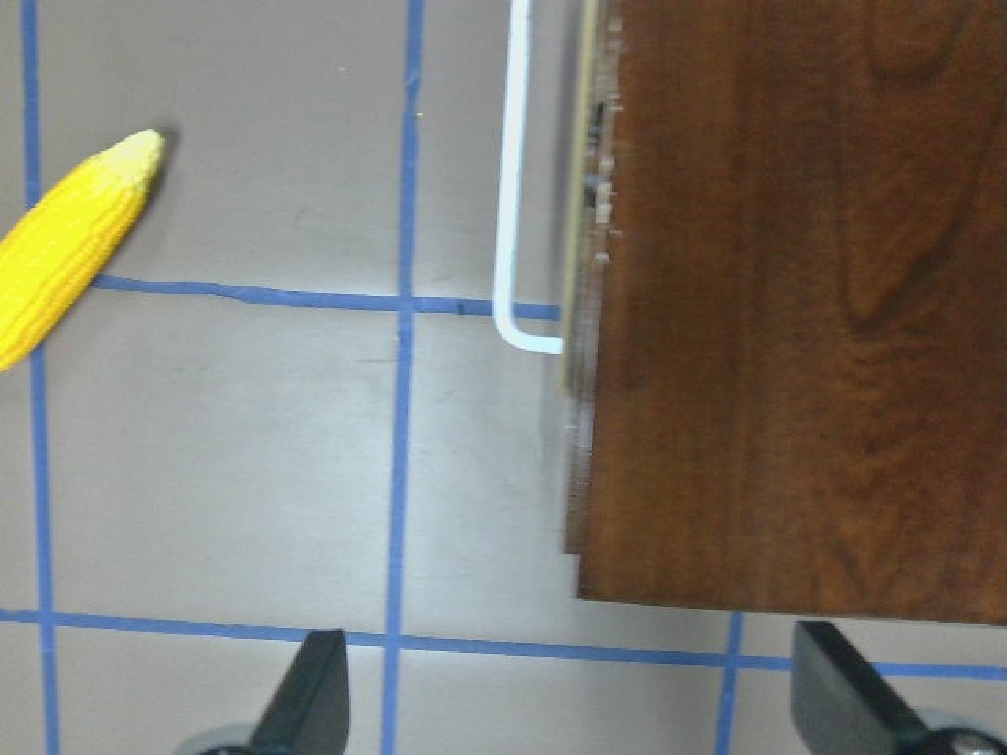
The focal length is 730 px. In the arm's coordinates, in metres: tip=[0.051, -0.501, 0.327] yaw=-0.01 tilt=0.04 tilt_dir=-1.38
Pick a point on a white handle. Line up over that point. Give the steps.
White handle: pixel (520, 38)
Spot straight below the gripper: (522, 393)
Offset right in the image ≈ 0.000 m
Offset up in the image ≈ 0.226 m
Image right, in the arm's axes = (cos(yaw), sin(yaw)) = (cos(-0.01), sin(-0.01)) = (1.000, -0.010)
Image up, in the arm's axes = (-sin(yaw), cos(yaw)) = (0.010, 1.000)
Move = offset right · image right + offset up · image up = 0.000 · (1.000, -0.010) + 0.226 · (0.010, 1.000) = (0.002, 0.226) m
New position = tip + move = (0.051, -0.501) + (0.002, 0.226) = (0.053, -0.275) m
Length of the move = √(0.002² + 0.226²) = 0.226 m
Lined up before the move (within 0.02 m)? 0.226 ≥ 0.02, so no
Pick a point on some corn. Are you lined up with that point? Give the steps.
Corn: pixel (57, 247)
Spot straight below the gripper: (522, 393)
Offset right in the image ≈ -0.274 m
Offset up in the image ≈ 0.097 m
Image right, in the arm's axes = (cos(yaw), sin(yaw)) = (cos(-0.01), sin(-0.01)) = (1.000, -0.010)
Image up, in the arm's axes = (-sin(yaw), cos(yaw)) = (0.010, 1.000)
Move = offset right · image right + offset up · image up = -0.274 · (1.000, -0.010) + 0.097 · (0.010, 1.000) = (-0.273, 0.100) m
New position = tip + move = (0.051, -0.501) + (-0.273, 0.100) = (-0.222, -0.401) m
Length of the move = √((-0.273)² + 0.100²) = 0.291 m
Lined up (within 0.02 m)? 0.291 ≥ 0.02, so no
